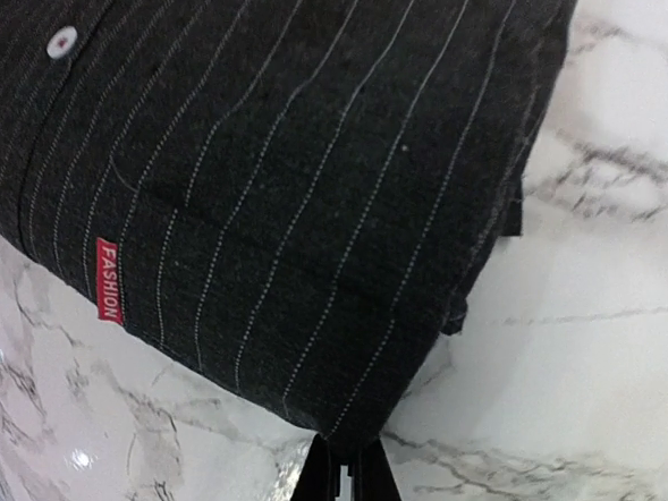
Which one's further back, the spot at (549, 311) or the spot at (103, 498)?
I'd go with the spot at (103, 498).

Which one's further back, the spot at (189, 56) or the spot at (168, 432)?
I'd go with the spot at (168, 432).

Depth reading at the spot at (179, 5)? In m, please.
Approximately 0.106 m.

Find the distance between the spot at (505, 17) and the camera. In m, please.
I'd estimate 0.091 m.

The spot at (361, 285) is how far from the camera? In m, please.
Looks like 0.089 m.

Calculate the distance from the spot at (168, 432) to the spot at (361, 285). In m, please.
approx 0.097 m

